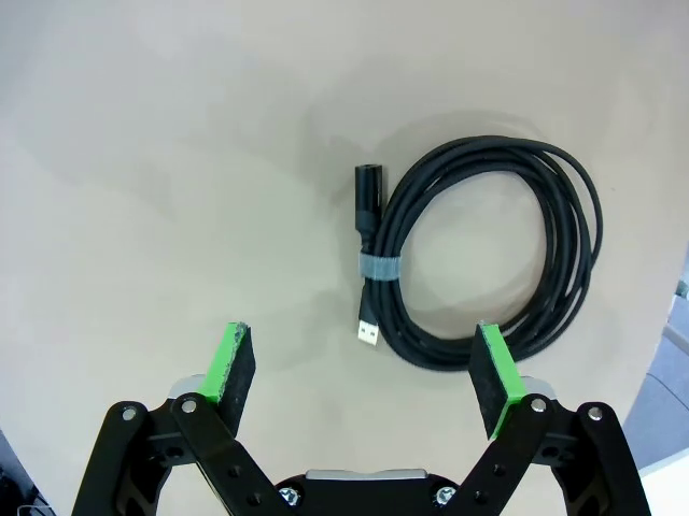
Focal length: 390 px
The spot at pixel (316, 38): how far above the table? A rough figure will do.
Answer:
0 cm
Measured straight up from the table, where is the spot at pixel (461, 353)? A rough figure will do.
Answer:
2 cm
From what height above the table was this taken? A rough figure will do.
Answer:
19 cm
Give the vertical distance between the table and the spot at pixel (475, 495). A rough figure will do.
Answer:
15 cm
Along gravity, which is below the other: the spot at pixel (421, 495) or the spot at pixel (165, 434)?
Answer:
the spot at pixel (165, 434)
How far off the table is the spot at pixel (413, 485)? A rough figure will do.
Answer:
14 cm
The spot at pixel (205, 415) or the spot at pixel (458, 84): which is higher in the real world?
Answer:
the spot at pixel (205, 415)
